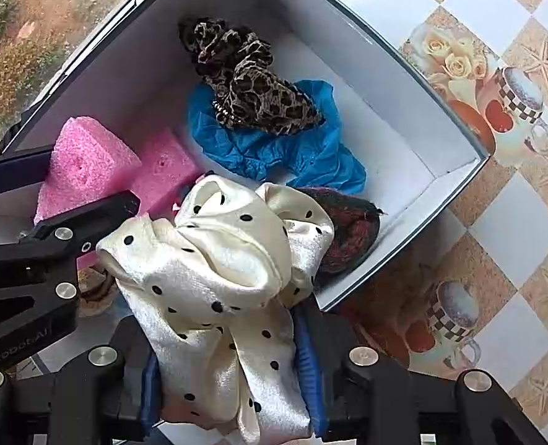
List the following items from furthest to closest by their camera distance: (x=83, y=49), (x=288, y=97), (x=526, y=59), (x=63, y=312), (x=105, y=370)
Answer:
(x=83, y=49), (x=526, y=59), (x=288, y=97), (x=63, y=312), (x=105, y=370)

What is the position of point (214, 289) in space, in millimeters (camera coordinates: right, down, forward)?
(-12, 13, 74)

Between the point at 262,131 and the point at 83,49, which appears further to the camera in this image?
the point at 83,49

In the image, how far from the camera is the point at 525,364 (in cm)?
24.6

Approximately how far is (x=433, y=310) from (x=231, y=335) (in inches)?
8.66

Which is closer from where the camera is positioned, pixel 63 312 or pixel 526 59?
pixel 63 312

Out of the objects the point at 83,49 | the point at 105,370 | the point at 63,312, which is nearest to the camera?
the point at 105,370

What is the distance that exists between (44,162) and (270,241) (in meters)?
0.14

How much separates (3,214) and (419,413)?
31.2 cm

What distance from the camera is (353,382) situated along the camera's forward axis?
0.08 m

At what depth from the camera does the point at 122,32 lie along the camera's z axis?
201 millimetres

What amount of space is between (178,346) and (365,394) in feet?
0.14

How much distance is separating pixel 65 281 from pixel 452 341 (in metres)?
0.26

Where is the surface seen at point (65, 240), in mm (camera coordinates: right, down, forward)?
(-75, 8, 124)

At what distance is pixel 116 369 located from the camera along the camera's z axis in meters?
0.07

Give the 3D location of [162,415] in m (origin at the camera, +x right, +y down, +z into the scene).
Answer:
(-0.027, 0.051, 0.087)

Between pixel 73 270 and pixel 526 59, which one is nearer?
pixel 73 270

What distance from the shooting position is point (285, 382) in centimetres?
8.6

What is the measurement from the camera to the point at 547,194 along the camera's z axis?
24.4cm

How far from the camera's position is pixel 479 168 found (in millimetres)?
166

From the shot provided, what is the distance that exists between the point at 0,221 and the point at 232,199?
0.856ft

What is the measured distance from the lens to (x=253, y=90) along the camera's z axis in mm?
204

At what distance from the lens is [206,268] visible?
7.5 cm
